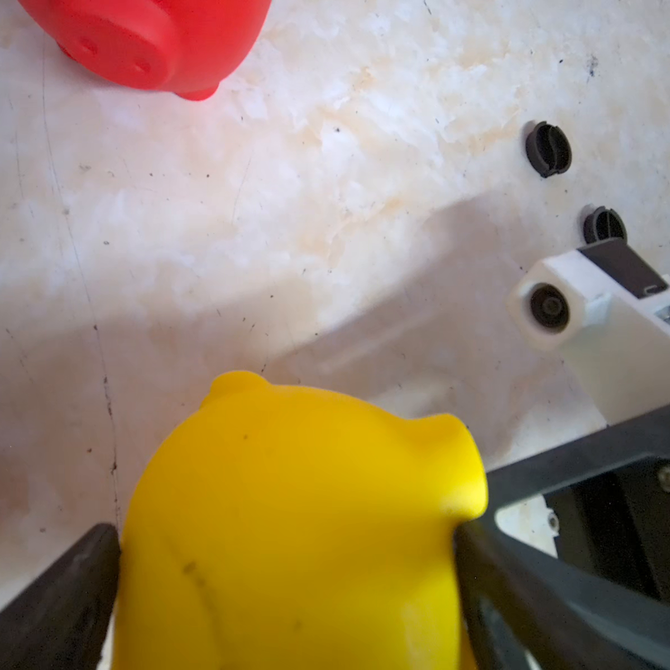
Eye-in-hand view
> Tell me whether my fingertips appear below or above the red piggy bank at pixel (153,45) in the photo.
below
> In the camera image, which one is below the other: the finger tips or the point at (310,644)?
the point at (310,644)
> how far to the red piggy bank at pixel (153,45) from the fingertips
about 144 mm
